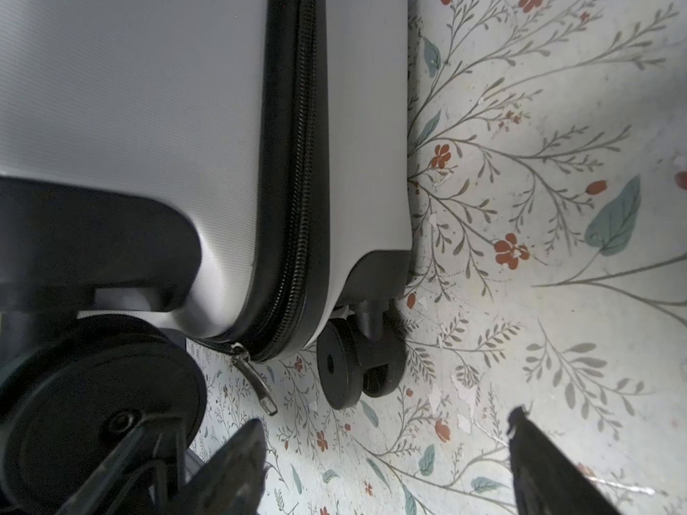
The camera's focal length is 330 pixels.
Operator: Scanning this photo from bottom to top, which of the metal zipper slider at 238,352 or the luggage at 173,110 do you reach last?
Robot: the luggage
Operator: To tap the metal zipper slider at 238,352 on the edge nearest to the gripper, which edge should the gripper aim for, right or left as seen by the camera?
Robot: right
